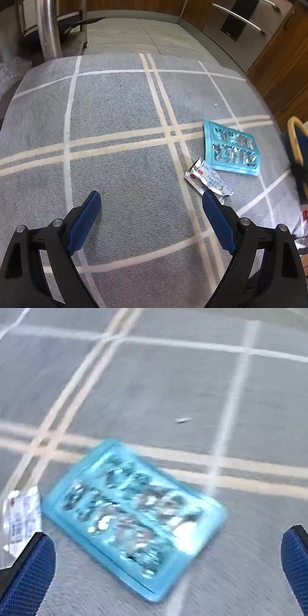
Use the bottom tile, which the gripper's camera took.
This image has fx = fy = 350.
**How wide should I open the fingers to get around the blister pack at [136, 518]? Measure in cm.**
6.7

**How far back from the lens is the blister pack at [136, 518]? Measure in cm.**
19.2

